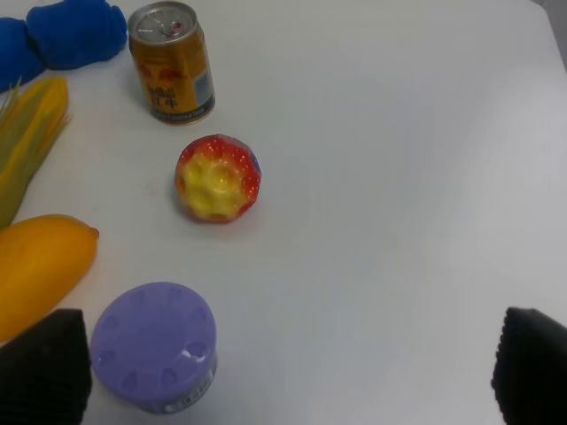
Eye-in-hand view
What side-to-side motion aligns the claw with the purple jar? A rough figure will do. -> 8 centimetres left
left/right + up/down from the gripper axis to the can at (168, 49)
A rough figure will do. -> 9 centimetres left, 3 centimetres up
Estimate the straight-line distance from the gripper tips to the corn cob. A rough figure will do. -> ~41 centimetres
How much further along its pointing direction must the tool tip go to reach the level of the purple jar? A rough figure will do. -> ~16 centimetres
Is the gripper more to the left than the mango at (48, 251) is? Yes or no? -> no
